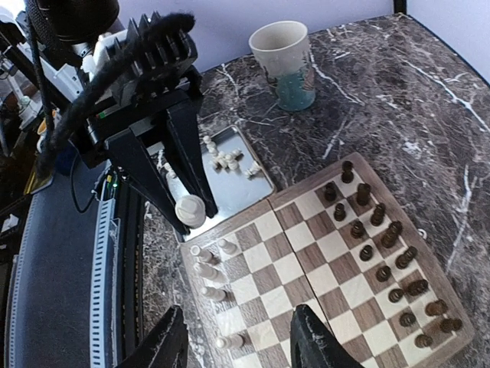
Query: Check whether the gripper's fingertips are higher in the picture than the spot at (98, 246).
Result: no
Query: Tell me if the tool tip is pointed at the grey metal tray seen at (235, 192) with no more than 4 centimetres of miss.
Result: no
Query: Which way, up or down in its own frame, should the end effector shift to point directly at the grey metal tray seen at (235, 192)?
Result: down
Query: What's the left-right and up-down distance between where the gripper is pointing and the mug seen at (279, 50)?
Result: right 5.7 centimetres, up 11.3 centimetres
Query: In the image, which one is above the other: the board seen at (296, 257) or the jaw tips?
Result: the board seen at (296, 257)
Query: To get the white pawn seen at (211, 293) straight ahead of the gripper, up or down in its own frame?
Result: down
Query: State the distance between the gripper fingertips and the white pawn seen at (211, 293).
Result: 20.3 centimetres
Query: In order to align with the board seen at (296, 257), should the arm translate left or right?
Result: right
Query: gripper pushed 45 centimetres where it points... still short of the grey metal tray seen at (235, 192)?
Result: no
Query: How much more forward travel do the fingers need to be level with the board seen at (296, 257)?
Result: 17.1 centimetres
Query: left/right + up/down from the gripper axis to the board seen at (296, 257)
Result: right 6.9 centimetres, down 12.0 centimetres
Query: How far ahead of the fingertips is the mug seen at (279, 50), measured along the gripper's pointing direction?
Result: 31.8 centimetres
